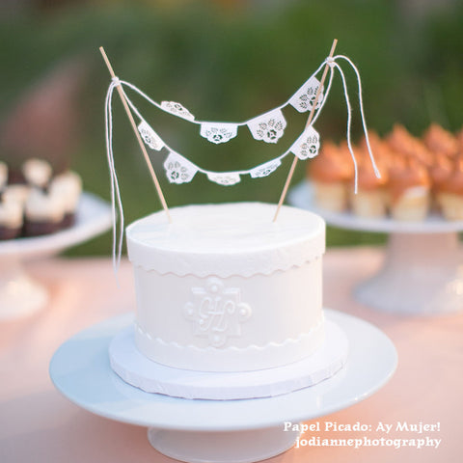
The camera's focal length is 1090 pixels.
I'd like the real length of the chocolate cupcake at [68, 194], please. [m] Approximately 0.062 meters.
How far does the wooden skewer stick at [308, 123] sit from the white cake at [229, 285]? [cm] That's roughly 14.3 centimeters.
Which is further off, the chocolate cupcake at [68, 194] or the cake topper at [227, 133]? The chocolate cupcake is further away.
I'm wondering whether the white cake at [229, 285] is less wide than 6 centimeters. nope
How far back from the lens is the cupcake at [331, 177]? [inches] It's roughly 46.7 inches from the lens.
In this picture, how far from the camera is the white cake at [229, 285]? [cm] It's about 79.6 centimeters away.
